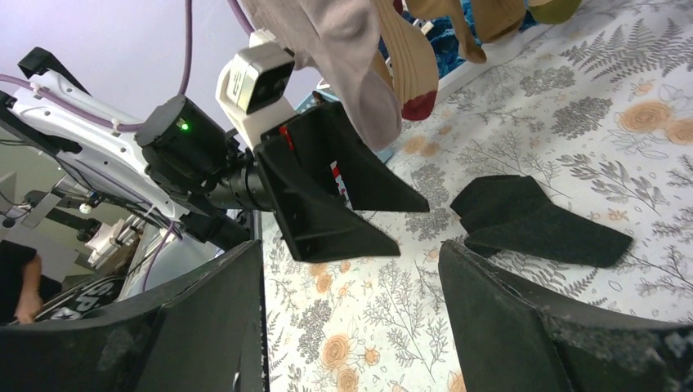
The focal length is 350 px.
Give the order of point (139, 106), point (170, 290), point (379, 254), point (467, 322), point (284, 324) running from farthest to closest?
point (139, 106) → point (284, 324) → point (379, 254) → point (467, 322) → point (170, 290)

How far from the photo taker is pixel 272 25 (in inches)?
10.82

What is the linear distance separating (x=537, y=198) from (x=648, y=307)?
0.432ft

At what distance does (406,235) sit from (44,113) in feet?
1.470

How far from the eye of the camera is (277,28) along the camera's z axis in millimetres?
272

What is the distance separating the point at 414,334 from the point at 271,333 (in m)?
0.238

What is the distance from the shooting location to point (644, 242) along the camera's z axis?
0.286m

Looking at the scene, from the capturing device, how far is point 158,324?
0.071 meters

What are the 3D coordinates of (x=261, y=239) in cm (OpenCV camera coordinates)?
(-17.3, 7.8, 69.6)

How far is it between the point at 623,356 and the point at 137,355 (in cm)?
7.9

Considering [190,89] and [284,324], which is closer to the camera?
[284,324]

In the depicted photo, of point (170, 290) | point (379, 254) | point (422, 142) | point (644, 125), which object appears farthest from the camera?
point (422, 142)

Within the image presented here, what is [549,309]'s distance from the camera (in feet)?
0.237

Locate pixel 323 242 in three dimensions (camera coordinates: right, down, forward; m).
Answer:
(-0.021, 0.033, 0.277)

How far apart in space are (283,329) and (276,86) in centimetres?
35.6

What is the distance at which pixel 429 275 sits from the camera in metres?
0.400

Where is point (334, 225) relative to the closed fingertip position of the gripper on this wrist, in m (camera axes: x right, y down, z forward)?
(-0.010, 0.001, 0.112)

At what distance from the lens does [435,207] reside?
45.4 cm

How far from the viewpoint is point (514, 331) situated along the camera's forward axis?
0.078 meters

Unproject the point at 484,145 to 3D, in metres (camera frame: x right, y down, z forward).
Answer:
(0.177, -0.072, 0.466)

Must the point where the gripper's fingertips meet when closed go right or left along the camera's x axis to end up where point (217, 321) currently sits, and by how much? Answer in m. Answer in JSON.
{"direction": "left", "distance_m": 0.037}

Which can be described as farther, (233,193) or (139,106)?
(139,106)

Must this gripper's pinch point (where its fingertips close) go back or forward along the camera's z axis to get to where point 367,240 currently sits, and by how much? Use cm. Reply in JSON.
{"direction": "forward", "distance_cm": 10.6}

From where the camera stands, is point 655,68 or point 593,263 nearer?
point 593,263

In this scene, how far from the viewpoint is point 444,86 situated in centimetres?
57.4

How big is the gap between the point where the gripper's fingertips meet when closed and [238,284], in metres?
0.049

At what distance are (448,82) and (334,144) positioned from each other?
1.126 ft
